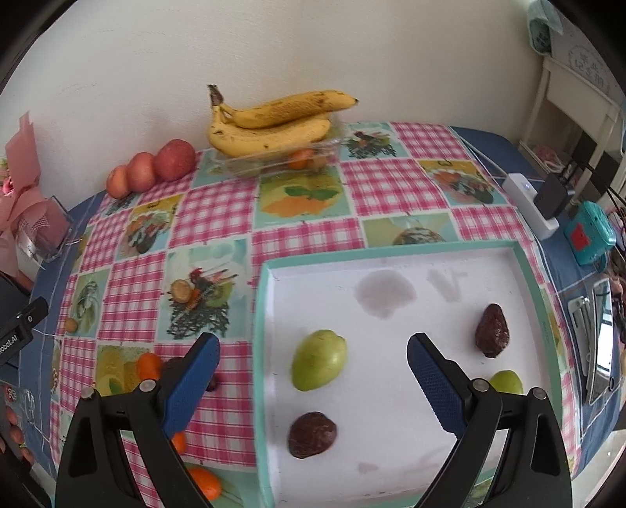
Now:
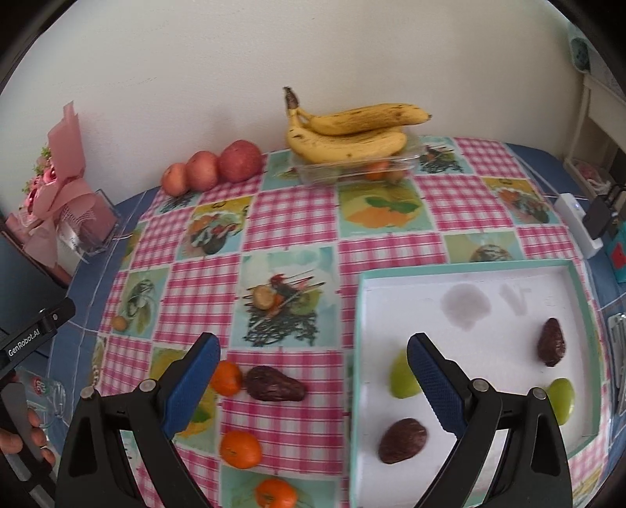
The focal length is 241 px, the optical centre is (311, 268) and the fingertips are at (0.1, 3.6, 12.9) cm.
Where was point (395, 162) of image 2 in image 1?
[317, 150]
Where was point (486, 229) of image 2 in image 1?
[413, 212]
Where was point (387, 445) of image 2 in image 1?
[294, 439]
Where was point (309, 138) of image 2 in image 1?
[228, 132]
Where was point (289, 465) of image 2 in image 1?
[211, 455]
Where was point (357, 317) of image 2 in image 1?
[258, 308]
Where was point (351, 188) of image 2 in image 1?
[273, 179]
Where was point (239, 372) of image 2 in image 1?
[161, 364]
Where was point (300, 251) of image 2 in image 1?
[217, 245]
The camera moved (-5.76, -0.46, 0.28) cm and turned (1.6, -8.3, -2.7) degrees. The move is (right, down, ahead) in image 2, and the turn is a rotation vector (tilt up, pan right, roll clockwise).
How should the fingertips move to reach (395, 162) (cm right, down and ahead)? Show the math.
In image 1: (317, 150)
Lens distortion: too large to triangulate
Depth by eye ≈ 27.3 cm
Right of the camera ≈ 10.7 cm
Down from the camera ≈ -13.6 cm
From the fingertips = (right, down, depth) - fingertips = (10.7, -13.6, 27.3) - (0.1, 3.6, 12.9) = (10.6, -17.2, 14.4) cm
Is that point where the fingertips would close? no
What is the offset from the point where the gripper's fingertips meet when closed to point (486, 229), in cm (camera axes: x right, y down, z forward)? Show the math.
In image 1: (413, 212)
Lens distortion: too large to triangulate
Depth by eye ≈ 24.1 cm
Right of the camera ≈ 21.9 cm
Down from the camera ≈ -4.9 cm
From the fingertips = (right, down, depth) - fingertips = (21.9, -4.9, 24.1) - (0.1, 3.6, 12.9) = (21.8, -8.5, 11.2) cm
Is that point where the fingertips would close? no
